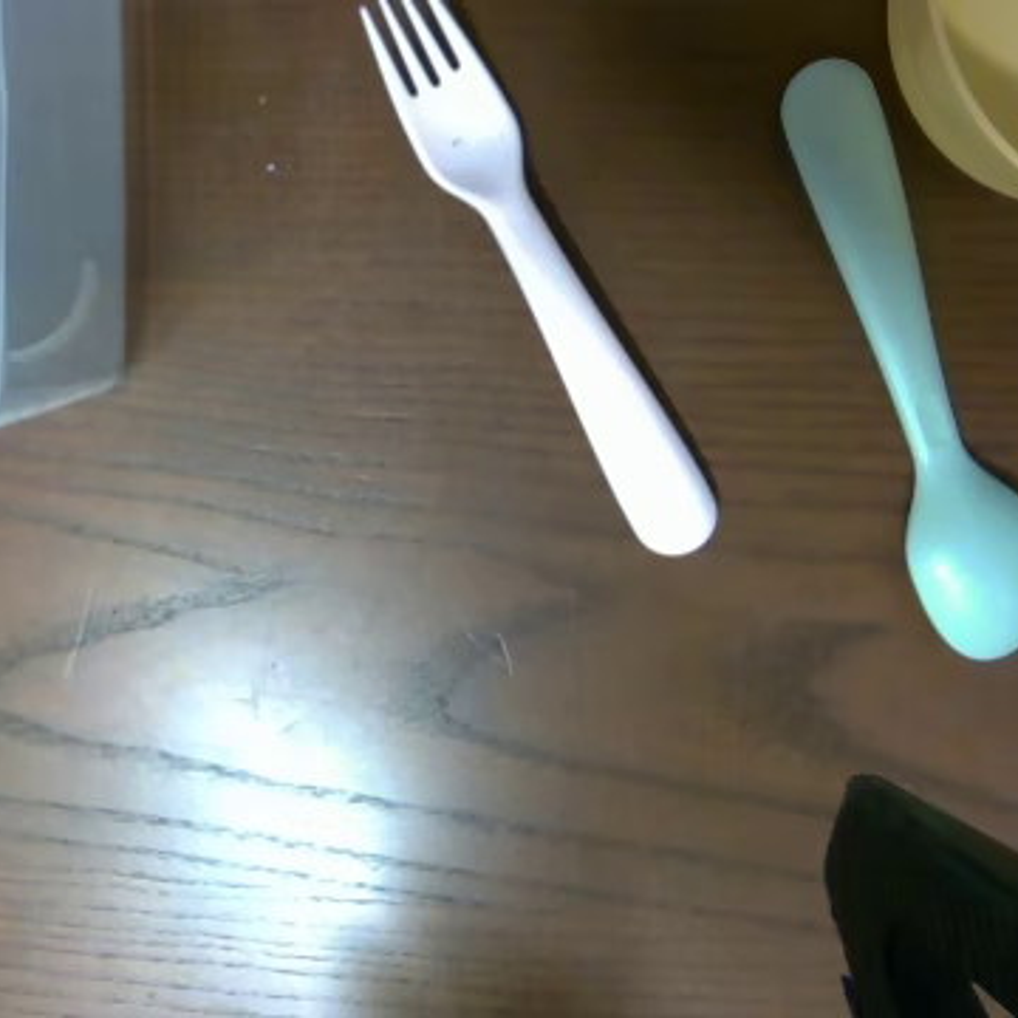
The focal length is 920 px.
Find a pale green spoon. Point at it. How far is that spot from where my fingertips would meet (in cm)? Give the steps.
Where the fingertips would meet: at (374, 842), depth ≈ 9.5 cm
Pale green spoon: at (979, 550), depth ≈ 23.3 cm
Ahead = object depth - fingertip depth = 23.3 - 9.5 = 13.8 cm
Right of the fingertips ≈ 15.5 cm
Down from the fingertips ≈ -2.3 cm
Distance = √(ahead² + right² + down²) = √(13.8² + 15.5² + (-2.3)²) = 20.9 cm
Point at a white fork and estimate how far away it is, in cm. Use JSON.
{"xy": [456, 114], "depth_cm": 23.1}
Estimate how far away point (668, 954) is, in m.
0.27
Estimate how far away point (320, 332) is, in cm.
24.9
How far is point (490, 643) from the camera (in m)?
0.26
